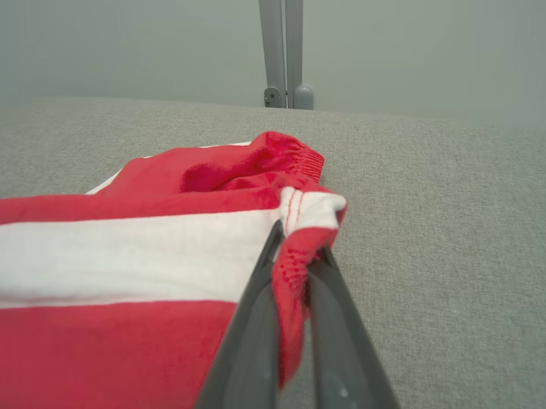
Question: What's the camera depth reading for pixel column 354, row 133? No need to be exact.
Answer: About 277 mm.

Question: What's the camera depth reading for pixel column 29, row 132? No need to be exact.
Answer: About 302 mm.

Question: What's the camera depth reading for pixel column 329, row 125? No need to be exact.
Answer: About 291 mm.

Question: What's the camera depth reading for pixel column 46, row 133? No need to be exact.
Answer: About 298 mm.

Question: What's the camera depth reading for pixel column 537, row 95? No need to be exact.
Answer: About 479 mm.

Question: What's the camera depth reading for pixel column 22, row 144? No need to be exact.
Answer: About 286 mm.

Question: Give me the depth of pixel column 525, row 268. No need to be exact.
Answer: About 173 mm.

